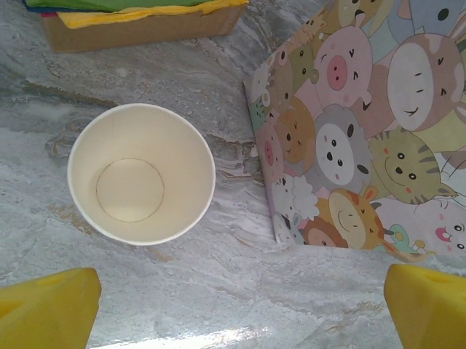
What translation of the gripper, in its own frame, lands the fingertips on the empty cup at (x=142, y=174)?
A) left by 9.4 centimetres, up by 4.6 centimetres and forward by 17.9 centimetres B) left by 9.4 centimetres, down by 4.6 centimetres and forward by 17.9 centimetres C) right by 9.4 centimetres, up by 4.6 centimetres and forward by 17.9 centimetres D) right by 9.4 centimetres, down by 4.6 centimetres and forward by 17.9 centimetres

B) left by 9.4 centimetres, down by 4.6 centimetres and forward by 17.9 centimetres

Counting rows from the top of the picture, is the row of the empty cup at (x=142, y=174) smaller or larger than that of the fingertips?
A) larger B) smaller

B) smaller

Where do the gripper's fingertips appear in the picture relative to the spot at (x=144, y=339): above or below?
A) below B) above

B) above

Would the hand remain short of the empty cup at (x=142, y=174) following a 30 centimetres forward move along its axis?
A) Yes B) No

B) No

